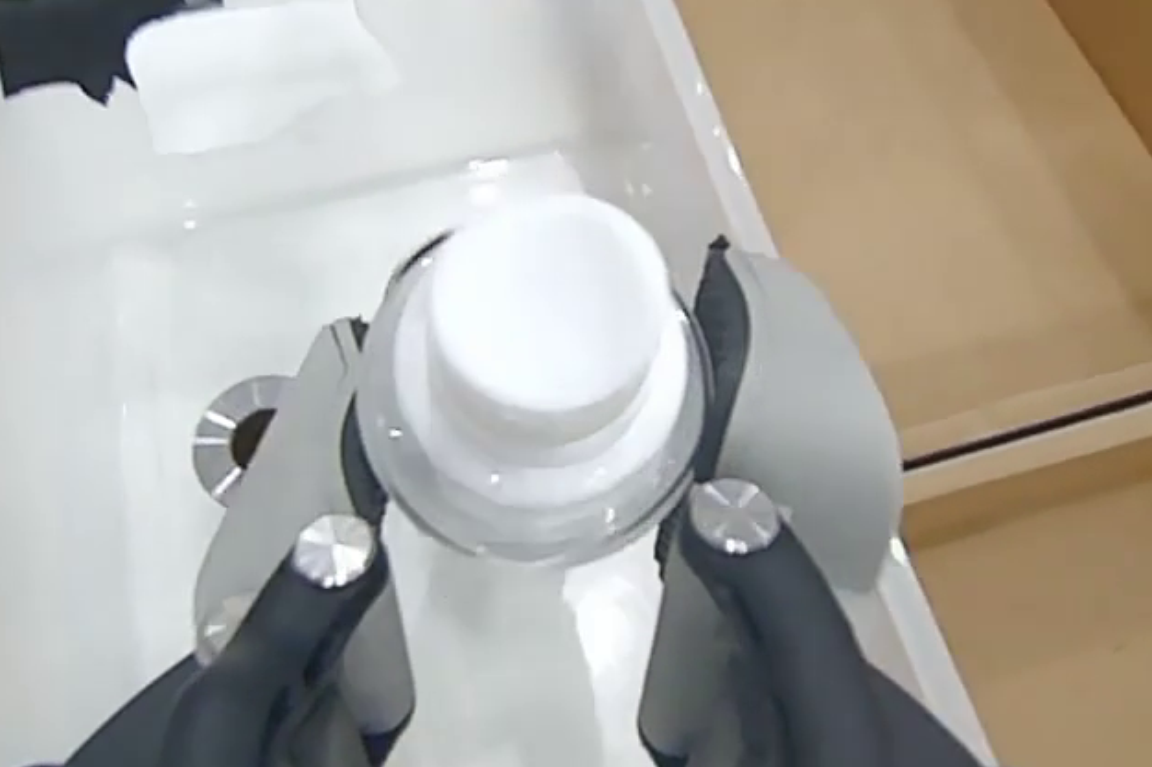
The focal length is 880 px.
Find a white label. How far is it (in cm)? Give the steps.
Pixel: (256, 76)
Edge pixels: (138, 101), (370, 35)
Apparent size = sqrt((370 - 138)^2 + (101 - 35)^2) = 241 px
Physical size: about 7.1 cm
Distance from the camera = focal length * physical size / apparent size = 880 * 7.1 / 241 = 25.9 cm
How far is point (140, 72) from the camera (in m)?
0.250
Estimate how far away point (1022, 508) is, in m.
0.264
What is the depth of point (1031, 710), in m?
0.250
